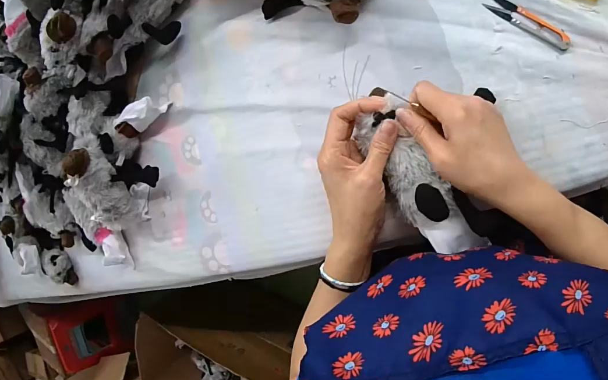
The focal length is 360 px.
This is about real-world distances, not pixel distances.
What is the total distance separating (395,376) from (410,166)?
0.602ft

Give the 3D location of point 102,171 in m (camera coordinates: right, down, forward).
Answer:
(-0.284, -0.020, 0.440)

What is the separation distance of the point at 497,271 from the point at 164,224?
0.454 metres

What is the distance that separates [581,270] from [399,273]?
14.3 centimetres

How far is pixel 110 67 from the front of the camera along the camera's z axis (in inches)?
18.00

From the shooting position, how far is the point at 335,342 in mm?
244

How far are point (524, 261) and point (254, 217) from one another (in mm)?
313

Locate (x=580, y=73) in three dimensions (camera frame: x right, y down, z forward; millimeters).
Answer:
(279, -120, 273)

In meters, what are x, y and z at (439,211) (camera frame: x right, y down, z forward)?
(0.102, 0.017, 0.259)

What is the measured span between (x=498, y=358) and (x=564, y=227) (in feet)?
0.469

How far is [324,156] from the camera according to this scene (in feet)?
1.060

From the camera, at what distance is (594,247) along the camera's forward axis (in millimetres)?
223

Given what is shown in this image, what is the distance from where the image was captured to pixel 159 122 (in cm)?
49.2

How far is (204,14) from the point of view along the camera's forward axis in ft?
1.449

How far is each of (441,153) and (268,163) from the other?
0.711 feet

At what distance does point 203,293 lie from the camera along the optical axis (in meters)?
1.943

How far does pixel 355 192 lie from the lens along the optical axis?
311mm

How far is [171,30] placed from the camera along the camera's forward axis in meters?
0.430
